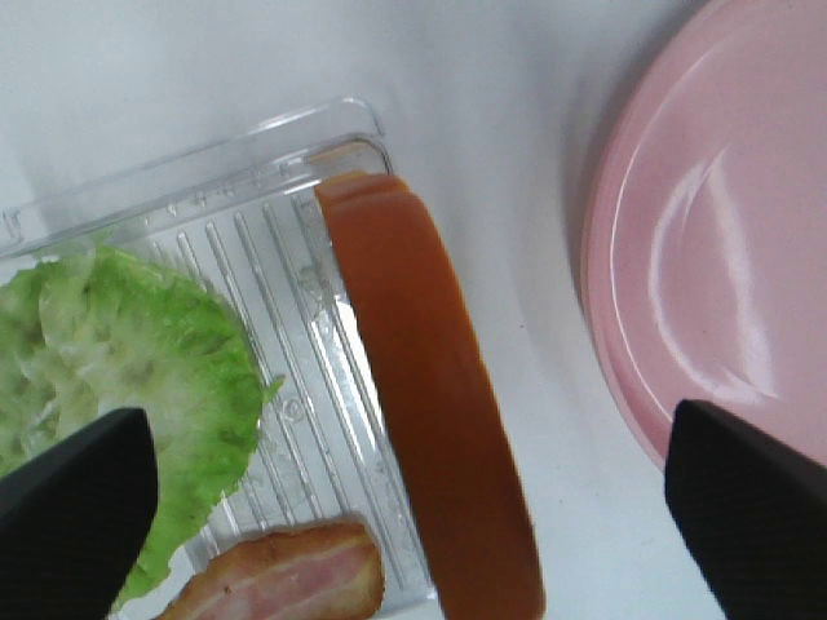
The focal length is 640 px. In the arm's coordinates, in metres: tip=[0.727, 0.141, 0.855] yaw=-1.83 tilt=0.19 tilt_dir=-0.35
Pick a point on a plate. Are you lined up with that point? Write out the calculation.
Plate: pixel (704, 248)
Where the gripper would land: (410, 449)
Gap right in the image ≈ 0.112 m
Gap up in the image ≈ 0.026 m
Image right, in the arm's axes = (cos(yaw), sin(yaw)) = (cos(-1.83), sin(-1.83)) = (-0.256, -0.967)
Image up, in the arm's axes = (-sin(yaw), cos(yaw)) = (0.967, -0.256)
Move = gap right * image right + gap up * image up = 0.112 * (-0.256, -0.967) + 0.026 * (0.967, -0.256) = (-0.004, -0.115) m
New position = tip + move = (0.727, 0.141) + (-0.004, -0.115) = (0.723, 0.026) m
Distance to move = sqrt((-0.004)^2 + (-0.115)^2) = 0.115 m
Lined up (within 0.02 m)? 0.115 >= 0.02, so no
